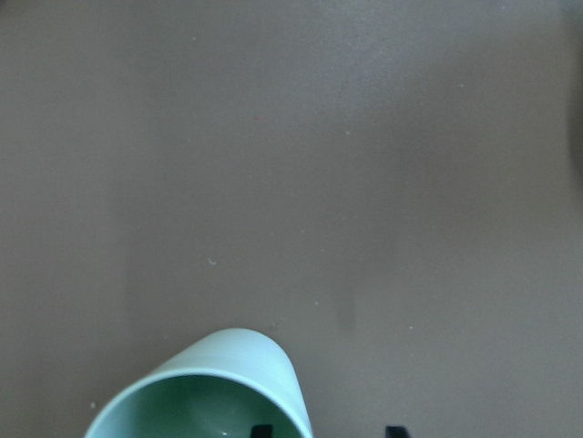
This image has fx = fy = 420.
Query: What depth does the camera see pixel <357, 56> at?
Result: around 20.5 centimeters
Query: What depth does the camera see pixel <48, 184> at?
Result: around 20.9 centimeters
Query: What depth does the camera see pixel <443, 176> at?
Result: around 20.5 centimeters
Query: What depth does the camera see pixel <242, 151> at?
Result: around 20.7 centimeters
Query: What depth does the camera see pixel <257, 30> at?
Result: around 20.6 centimeters
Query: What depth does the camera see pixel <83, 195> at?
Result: around 20.9 centimeters
